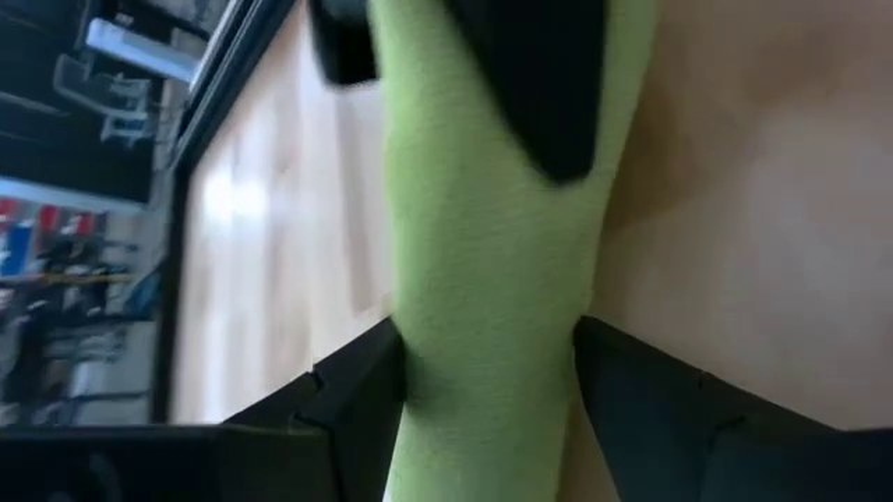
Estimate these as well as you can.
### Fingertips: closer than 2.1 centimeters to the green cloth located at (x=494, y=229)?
no

